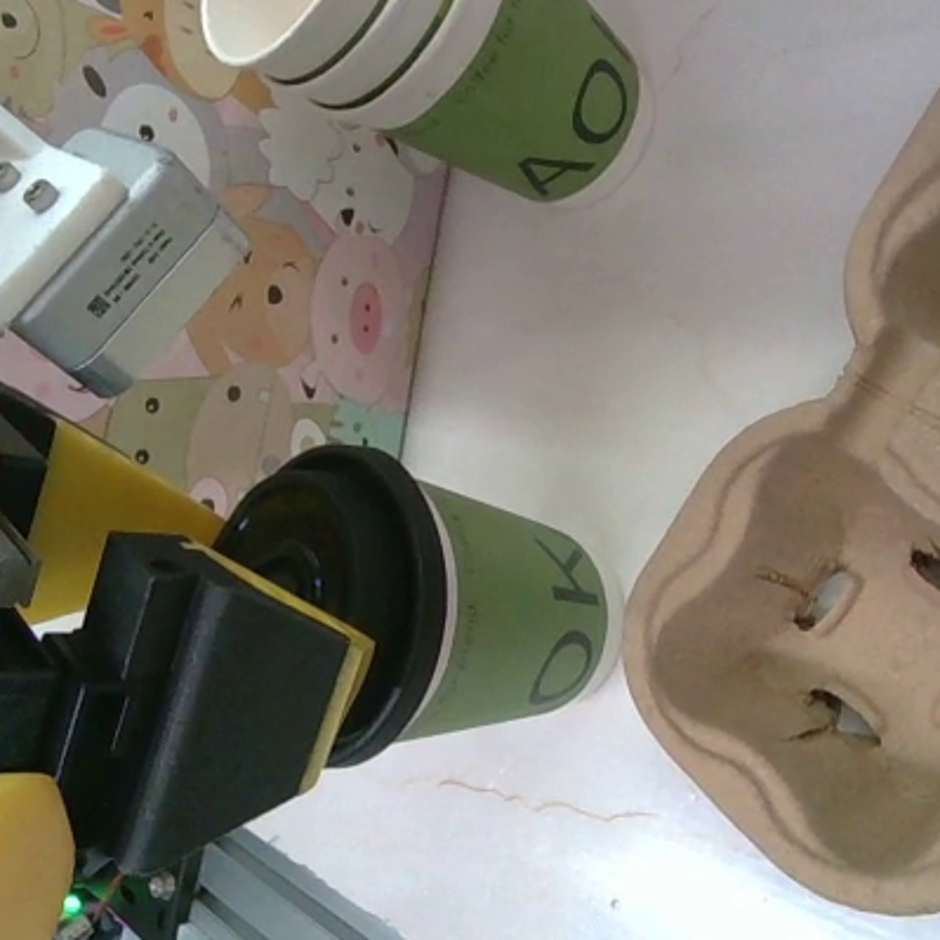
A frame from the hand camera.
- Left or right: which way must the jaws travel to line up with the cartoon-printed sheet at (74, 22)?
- left
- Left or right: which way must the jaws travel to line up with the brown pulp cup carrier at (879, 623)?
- right
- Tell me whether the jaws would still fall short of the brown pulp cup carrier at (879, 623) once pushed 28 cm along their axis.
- nope
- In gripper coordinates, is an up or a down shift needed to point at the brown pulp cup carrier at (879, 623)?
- down
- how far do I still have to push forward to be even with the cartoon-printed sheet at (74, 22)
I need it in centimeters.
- 24.9 cm
